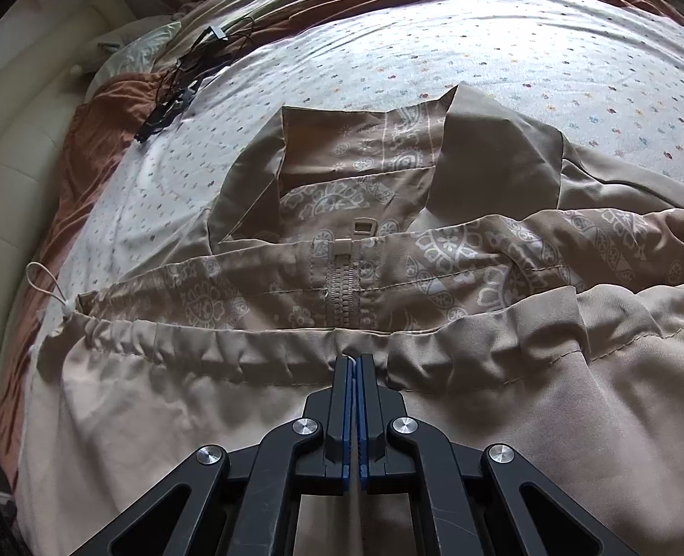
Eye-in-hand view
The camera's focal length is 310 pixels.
Question: I want to know how far the spot at (256, 526) is from the floral bedsheet at pixel (449, 50).
Answer: 34.5 cm

Question: I want to know how far the large beige jacket at pixel (449, 251) is from the camera.
Answer: 10.9 cm

Question: What's the distance between the spot at (359, 81) and the spot at (317, 307)?
Answer: 22.5 cm

Question: how far away is the floral bedsheet at pixel (449, 50) from the camera in this shot
Answer: 22.6 cm

Question: Is the spot at (355, 172) less than 21 cm out from the lens? Write 1 for yes and 0 for no.
Answer: 1

Question: The spot at (432, 104) and the spot at (317, 307): which is further from the camera?
Answer: The spot at (432, 104)

